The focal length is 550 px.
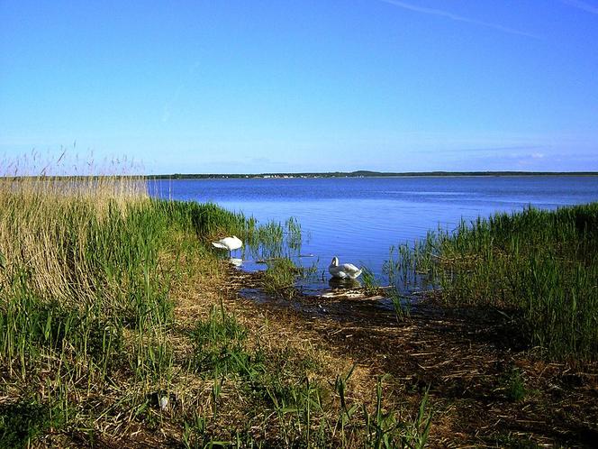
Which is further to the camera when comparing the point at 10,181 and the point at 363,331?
the point at 10,181

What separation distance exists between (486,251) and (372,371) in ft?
19.9

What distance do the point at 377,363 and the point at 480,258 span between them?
5748 mm

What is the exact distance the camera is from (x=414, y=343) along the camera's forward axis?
20.7 feet

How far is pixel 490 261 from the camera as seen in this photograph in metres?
8.66

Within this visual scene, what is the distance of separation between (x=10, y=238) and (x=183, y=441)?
4.31 m

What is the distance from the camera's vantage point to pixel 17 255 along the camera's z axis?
6.44m

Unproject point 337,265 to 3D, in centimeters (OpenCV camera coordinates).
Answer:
(74, 80, 1064)

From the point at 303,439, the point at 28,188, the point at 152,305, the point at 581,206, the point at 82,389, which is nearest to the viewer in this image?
the point at 303,439

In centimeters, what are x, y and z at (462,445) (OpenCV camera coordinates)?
(115, 156, 386)

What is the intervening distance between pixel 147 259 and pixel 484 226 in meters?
8.75

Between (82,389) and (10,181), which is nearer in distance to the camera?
(82,389)

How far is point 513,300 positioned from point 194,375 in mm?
4761

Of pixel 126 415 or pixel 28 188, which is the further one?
pixel 28 188

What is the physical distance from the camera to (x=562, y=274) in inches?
268

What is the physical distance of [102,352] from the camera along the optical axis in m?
4.91

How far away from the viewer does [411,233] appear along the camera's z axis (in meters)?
18.9

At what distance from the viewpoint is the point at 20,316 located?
195 inches

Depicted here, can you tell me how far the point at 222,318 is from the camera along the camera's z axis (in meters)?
5.87

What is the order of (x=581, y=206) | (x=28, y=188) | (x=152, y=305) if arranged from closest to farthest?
(x=152, y=305), (x=28, y=188), (x=581, y=206)

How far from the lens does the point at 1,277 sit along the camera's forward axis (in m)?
6.20

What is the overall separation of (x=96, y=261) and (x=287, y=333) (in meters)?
2.48

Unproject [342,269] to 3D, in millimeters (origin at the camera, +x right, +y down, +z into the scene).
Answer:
(831, 849, 10422)
